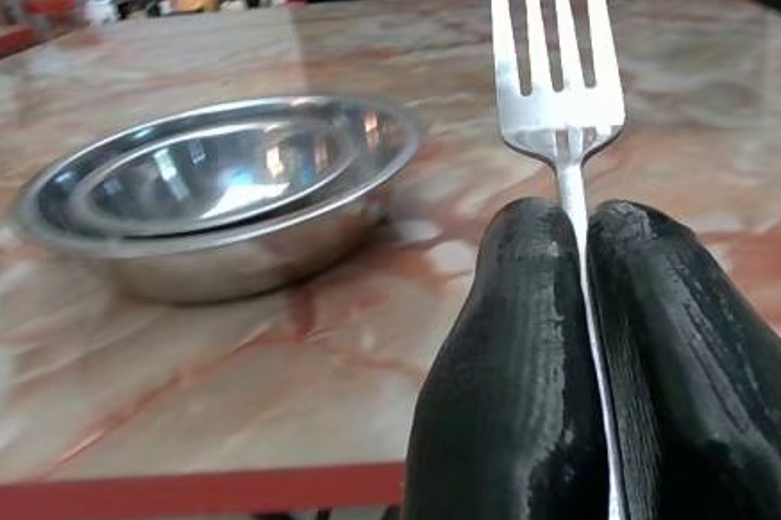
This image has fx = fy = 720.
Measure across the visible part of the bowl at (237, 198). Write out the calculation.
Real size: about 13.7 cm
Edges: (39, 241), (407, 163)
Apparent size = sqrt((407 - 39)^2 + (241 - 163)^2) = 376 px
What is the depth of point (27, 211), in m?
0.286
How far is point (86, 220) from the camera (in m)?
0.287
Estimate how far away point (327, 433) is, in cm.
22.2
